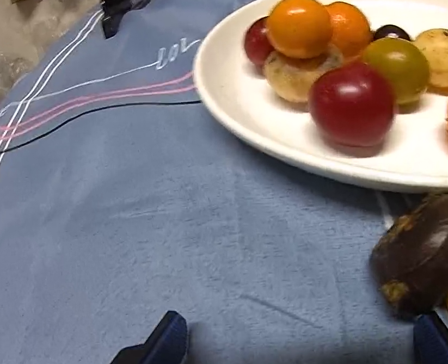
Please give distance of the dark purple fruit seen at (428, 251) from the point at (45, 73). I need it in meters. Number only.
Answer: 0.431
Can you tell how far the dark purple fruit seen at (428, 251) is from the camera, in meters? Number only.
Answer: 0.086
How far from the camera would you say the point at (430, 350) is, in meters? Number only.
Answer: 0.080
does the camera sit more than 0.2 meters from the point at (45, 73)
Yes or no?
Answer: Yes.
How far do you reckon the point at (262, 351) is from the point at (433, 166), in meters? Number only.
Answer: 0.115
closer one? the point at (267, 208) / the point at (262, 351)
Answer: point at (262, 351)
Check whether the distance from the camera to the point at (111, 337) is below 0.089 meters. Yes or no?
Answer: No.
